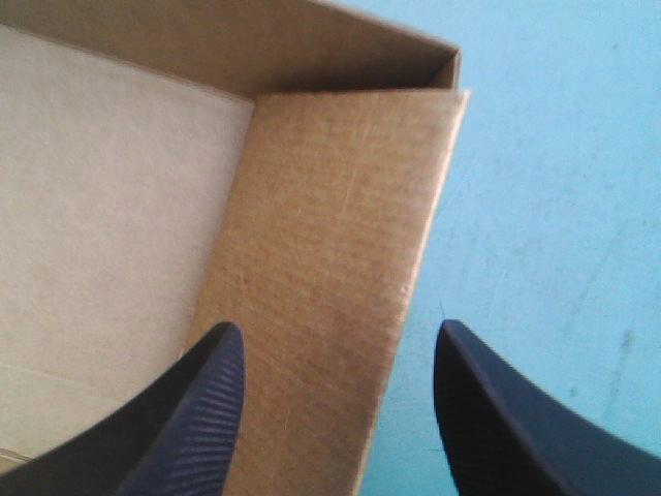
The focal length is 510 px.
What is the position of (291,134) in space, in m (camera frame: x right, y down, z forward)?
(-0.014, -0.033, 0.189)

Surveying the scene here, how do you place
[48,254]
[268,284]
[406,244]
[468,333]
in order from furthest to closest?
[48,254] → [268,284] → [406,244] → [468,333]

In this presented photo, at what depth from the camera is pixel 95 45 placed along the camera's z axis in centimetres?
22.4

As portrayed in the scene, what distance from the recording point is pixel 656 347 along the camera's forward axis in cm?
26.0

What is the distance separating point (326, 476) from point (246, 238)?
9.1cm

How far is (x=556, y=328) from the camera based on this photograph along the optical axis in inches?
10.03

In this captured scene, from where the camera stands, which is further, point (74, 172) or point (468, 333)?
point (74, 172)

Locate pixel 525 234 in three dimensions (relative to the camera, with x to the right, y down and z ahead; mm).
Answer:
(97, 5, 254)

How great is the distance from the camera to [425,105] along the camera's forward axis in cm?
14.2

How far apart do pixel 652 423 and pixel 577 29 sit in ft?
0.659

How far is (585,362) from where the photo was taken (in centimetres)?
25.6

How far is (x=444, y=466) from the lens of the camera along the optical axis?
24.7cm

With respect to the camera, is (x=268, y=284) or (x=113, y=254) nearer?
(x=268, y=284)

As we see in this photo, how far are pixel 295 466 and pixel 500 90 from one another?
19.5 cm

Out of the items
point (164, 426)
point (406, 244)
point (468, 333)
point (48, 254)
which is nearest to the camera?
point (164, 426)

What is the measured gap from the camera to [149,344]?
0.234 m

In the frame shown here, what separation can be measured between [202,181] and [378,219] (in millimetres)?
118

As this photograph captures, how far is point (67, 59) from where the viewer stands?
0.231m

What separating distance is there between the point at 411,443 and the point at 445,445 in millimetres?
146

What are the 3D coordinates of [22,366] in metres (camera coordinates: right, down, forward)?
(-0.136, 0.063, 0.228)

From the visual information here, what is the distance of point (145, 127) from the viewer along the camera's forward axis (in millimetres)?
234

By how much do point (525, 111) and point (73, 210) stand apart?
0.218 m

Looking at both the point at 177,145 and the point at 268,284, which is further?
the point at 177,145
